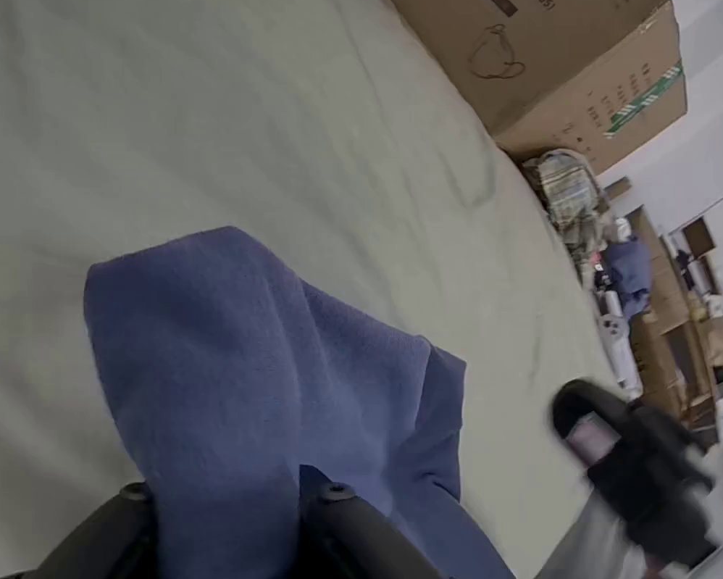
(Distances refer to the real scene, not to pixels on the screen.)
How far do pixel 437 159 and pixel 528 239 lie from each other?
229mm

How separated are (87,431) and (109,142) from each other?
0.490ft

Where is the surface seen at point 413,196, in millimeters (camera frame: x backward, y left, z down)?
(-387, -51, -87)

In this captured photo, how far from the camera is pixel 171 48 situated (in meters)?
0.245

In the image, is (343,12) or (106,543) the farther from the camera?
(343,12)

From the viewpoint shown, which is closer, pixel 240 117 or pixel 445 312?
pixel 240 117

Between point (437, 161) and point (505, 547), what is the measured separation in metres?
0.402

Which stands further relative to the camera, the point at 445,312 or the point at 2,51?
the point at 445,312

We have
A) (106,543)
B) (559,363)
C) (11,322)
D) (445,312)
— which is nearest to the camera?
(106,543)

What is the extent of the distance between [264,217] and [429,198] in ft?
0.724

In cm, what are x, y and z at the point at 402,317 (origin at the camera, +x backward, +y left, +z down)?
(-29.0, -2.9, 1.9)

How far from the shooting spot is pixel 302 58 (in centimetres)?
37.4

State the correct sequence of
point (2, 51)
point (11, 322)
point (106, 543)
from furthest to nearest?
point (2, 51)
point (11, 322)
point (106, 543)

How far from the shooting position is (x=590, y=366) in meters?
0.620

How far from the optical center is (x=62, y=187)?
15.0 centimetres

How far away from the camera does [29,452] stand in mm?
102

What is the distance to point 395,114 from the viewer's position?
18.14 inches

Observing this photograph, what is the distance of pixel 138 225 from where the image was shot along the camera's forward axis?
6.81 inches

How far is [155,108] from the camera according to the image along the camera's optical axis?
0.210 meters

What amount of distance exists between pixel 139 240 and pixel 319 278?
4.30 inches

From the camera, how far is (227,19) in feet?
1.043

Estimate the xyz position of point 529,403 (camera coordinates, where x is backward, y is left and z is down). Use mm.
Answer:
(-395, -176, 111)
